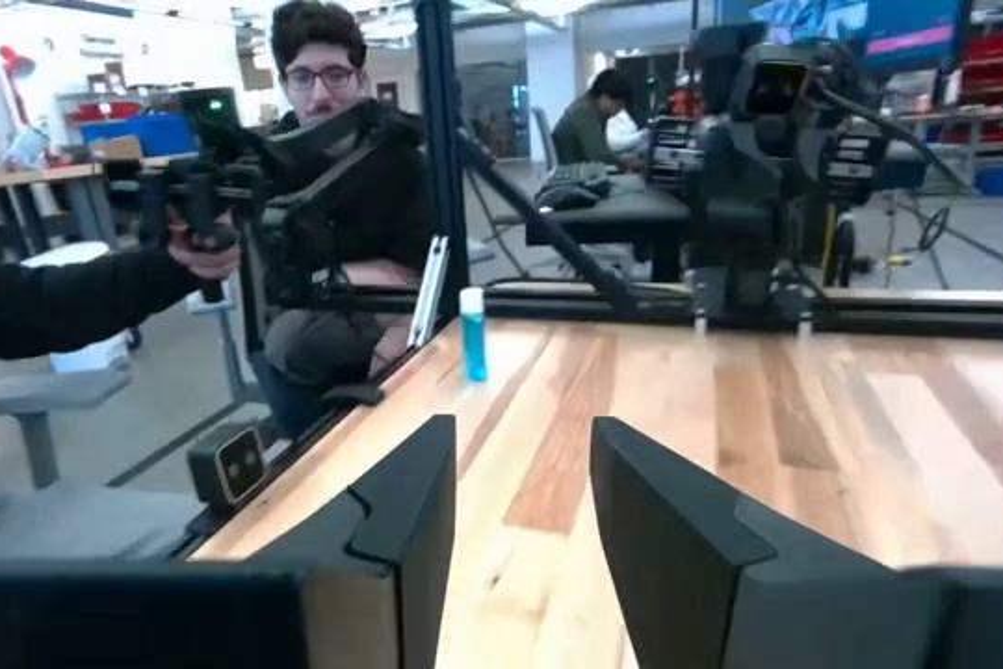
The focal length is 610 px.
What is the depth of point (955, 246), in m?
3.969
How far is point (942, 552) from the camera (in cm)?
34.3
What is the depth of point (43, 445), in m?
0.832
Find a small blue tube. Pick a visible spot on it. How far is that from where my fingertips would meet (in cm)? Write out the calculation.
Where the fingertips would meet: pixel (524, 440), depth ≈ 10.9 cm
Small blue tube: pixel (472, 313), depth ≈ 59.5 cm
Forward = object depth - fingertip depth = 59.5 - 10.9 = 48.6 cm
Right of the fingertips ≈ -0.4 cm
Down from the fingertips ≈ -4.2 cm
Distance = √(forward² + right² + down²) = √(48.6² + (-0.4)² + (-4.2)²) = 48.8 cm
